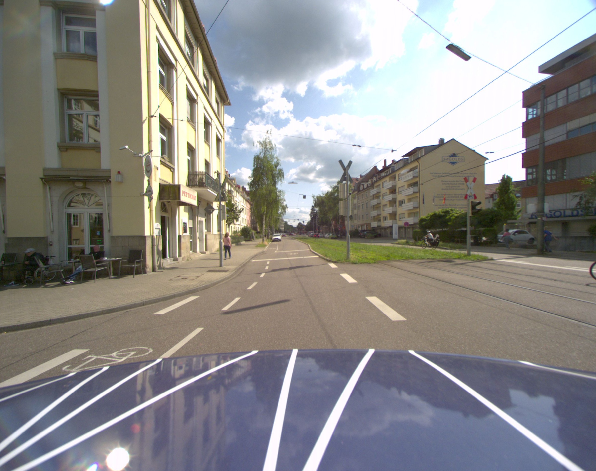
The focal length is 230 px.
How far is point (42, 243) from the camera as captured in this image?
8.56 metres

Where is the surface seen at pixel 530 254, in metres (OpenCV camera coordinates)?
(15.57, 1.30, 15.35)

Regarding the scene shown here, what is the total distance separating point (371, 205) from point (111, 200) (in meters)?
58.5

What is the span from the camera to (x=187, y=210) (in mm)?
13571

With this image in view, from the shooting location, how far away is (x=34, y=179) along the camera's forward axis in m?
8.52

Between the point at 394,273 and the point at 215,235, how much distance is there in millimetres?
14868

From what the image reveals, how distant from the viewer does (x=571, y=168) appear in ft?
89.6

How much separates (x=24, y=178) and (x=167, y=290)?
293 inches

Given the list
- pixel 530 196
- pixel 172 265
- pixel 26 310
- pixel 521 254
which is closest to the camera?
pixel 26 310

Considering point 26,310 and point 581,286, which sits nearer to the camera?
point 26,310

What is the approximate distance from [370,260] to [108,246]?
1194 centimetres

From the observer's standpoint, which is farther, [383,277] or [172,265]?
[172,265]

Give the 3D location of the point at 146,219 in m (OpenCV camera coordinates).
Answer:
(-6.27, -0.66, 9.30)

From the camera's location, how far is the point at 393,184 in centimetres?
4925

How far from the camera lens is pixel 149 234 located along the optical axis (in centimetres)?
947

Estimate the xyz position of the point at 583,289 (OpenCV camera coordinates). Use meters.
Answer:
(7.60, 1.44, 6.08)

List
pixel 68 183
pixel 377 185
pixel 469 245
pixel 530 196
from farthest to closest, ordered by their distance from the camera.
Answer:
pixel 377 185 > pixel 530 196 > pixel 469 245 > pixel 68 183

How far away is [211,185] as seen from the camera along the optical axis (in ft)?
48.4

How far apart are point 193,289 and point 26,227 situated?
24.1 feet

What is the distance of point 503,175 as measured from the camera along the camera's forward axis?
4553 centimetres

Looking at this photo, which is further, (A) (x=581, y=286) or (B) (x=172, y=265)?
(B) (x=172, y=265)

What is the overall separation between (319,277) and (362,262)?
3.76 metres

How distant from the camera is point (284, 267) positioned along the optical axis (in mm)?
11801
